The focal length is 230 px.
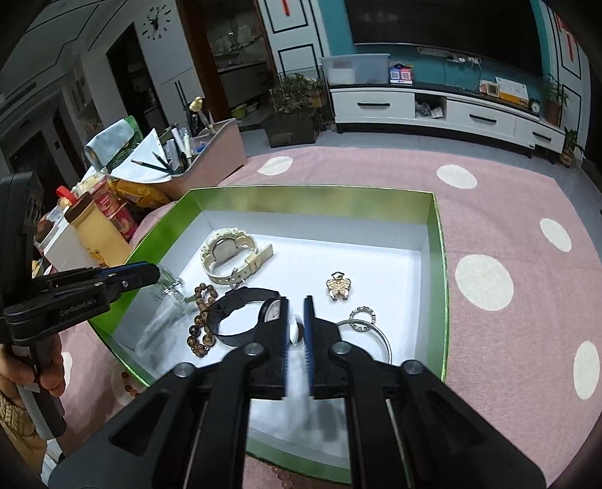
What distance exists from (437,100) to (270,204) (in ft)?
5.706

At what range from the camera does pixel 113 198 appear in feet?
1.083

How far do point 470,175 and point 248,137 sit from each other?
214.7cm

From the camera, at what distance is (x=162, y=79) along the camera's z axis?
6.245 feet

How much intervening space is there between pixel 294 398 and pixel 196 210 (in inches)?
9.64

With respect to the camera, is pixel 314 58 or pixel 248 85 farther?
pixel 248 85

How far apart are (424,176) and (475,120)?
4.976 ft

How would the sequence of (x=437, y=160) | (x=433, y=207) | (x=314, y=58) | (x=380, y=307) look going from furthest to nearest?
1. (x=314, y=58)
2. (x=437, y=160)
3. (x=380, y=307)
4. (x=433, y=207)

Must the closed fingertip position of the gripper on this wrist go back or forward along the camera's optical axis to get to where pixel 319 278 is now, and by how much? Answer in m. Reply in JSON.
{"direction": "forward", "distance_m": 0.093}

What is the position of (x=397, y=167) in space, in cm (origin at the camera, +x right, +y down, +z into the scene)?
(16.2, -12.6, 33.9)

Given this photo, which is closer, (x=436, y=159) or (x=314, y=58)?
(x=436, y=159)

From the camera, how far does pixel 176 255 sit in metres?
0.256

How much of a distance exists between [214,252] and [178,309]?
77 millimetres

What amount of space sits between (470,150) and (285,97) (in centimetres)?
146.1

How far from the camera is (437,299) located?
0.121 meters

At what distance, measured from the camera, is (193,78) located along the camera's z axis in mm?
1853

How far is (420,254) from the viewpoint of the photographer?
0.211 metres

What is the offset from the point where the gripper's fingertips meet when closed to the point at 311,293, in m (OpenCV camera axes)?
(0.011, 0.009, 0.083)

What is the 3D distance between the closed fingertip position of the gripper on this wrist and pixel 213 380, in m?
0.071

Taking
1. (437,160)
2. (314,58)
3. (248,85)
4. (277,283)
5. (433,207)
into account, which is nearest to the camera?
(433,207)

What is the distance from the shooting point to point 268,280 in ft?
0.767

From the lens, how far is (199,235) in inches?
11.38

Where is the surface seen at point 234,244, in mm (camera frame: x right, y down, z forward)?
(-71, 0, 254)

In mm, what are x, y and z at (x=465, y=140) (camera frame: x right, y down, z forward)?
(1249, -771, 1253)

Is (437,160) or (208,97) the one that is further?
(208,97)

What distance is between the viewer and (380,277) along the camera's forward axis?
0.680 ft

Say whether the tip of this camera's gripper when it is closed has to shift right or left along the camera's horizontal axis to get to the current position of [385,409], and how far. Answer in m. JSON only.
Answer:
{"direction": "right", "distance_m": 0.023}
